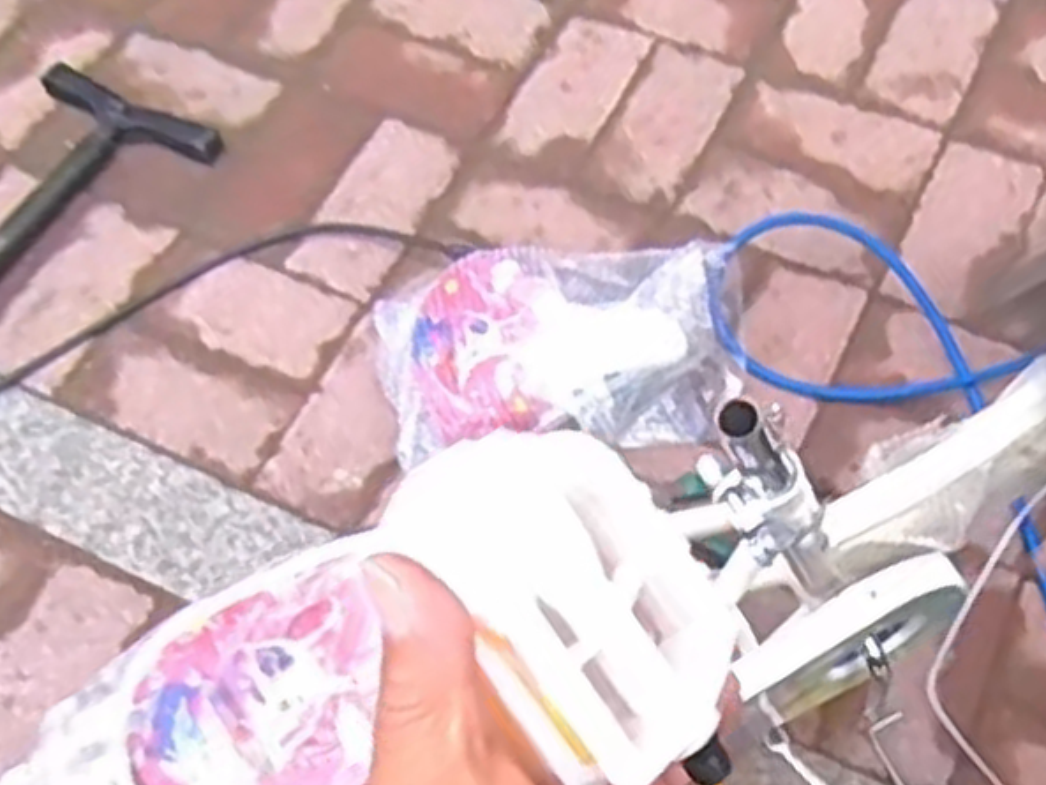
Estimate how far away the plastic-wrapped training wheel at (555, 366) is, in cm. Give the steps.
Opposite edges: (375, 363), (715, 333)
Physical size: about 27.9 cm
Size in pixels = sqrt((715 - 375)^2 + (363 - 333)^2) = 341 px
Focal length: about 1210 px
Depth = focal length * physical size / size in pixels = 1210 * 27.9 / 341 = 99.0 cm
